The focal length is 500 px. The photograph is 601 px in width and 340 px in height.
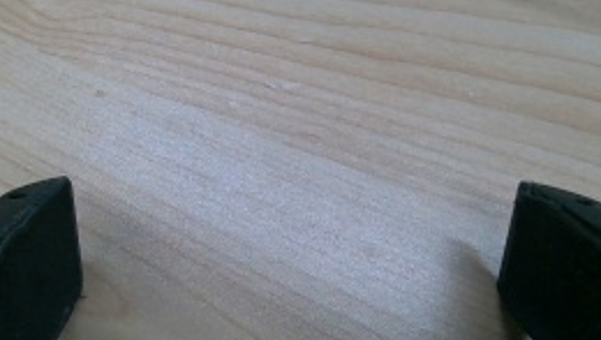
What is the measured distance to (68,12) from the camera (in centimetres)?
12.9

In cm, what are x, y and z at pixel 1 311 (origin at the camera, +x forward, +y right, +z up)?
(6.3, -4.1, -1.9)

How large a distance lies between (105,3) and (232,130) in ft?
0.175

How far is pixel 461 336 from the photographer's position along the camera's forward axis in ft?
0.323

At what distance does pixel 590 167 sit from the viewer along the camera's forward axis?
12.0 centimetres

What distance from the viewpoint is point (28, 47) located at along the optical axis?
0.122 m

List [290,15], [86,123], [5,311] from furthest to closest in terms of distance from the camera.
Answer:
[290,15], [86,123], [5,311]

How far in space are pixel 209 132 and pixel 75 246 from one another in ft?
0.131

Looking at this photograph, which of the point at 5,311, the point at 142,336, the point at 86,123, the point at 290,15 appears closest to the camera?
the point at 5,311

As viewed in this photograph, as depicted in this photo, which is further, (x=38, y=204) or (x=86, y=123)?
(x=86, y=123)

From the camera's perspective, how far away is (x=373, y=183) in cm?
11.3

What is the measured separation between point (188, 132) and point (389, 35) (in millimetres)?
58

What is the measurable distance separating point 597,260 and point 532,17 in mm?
89

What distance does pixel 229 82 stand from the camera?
0.122 meters

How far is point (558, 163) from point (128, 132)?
3.85 inches

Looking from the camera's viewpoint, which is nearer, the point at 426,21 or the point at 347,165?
the point at 347,165

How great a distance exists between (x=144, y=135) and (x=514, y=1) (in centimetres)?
10.5

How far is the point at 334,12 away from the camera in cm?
13.6

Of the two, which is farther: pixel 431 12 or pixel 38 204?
pixel 431 12

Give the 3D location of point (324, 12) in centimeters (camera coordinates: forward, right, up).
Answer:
(13.6, 0.6, 4.2)

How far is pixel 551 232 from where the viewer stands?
0.266 feet

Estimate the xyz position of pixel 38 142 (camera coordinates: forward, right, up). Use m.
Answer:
(0.110, -0.060, 0.006)

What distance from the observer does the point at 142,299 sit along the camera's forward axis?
9.5 centimetres
